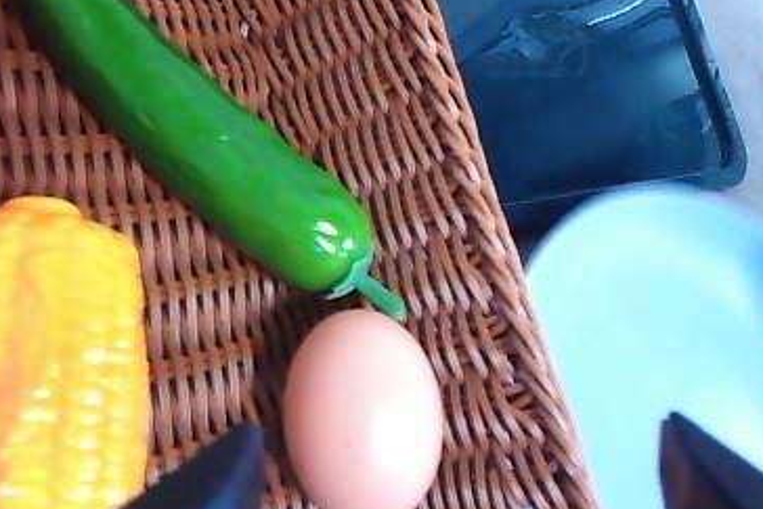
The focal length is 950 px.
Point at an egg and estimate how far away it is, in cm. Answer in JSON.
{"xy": [361, 411], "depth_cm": 24.9}
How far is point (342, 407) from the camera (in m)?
0.249
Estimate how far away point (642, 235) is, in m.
0.419
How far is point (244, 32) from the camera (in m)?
0.314
